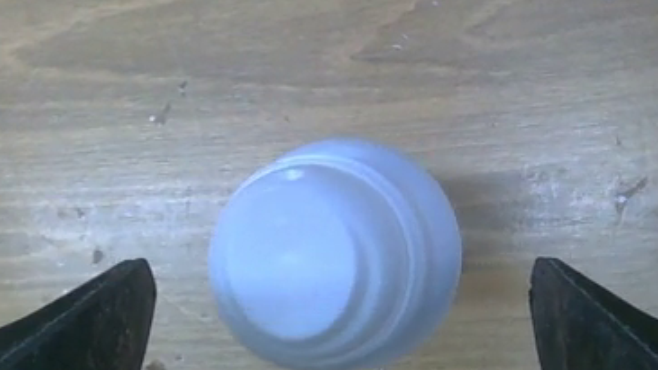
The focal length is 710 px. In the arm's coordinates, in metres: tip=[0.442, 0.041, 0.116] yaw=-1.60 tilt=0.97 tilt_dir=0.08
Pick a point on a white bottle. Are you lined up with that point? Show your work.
White bottle: at (336, 248)
Going straight down, the gripper lands at: (338, 277)
Error right in the image ≈ 0.011 m
Error up in the image ≈ 0.005 m
Image right, in the arm's axes = (cos(yaw), sin(yaw)) = (cos(-1.60), sin(-1.60)) = (-0.029, -1.000)
Image up, in the arm's axes = (-sin(yaw), cos(yaw)) = (1.000, -0.029)
Move = error right × image right + error up × image up = 0.011 × (-0.029, -1.000) + 0.005 × (1.000, -0.029) = (0.005, -0.011) m
Target = tip + move = (0.442, 0.041) + (0.005, -0.011) = (0.447, 0.030) m
Length of the move = √(0.005² + (-0.011)²) = 0.012 m
Lined up (within 0.02 m)? 0.012 < 0.02, so yes
